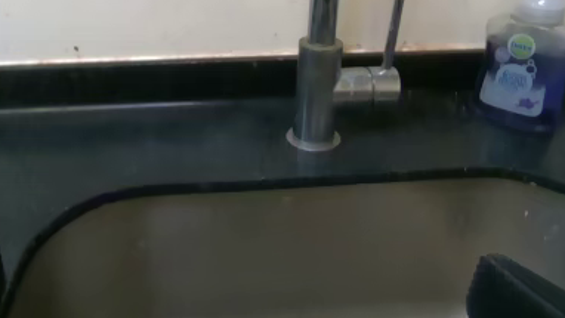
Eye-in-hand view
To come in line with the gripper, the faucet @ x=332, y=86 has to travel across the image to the left.
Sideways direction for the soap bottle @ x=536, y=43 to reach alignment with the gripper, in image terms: left.
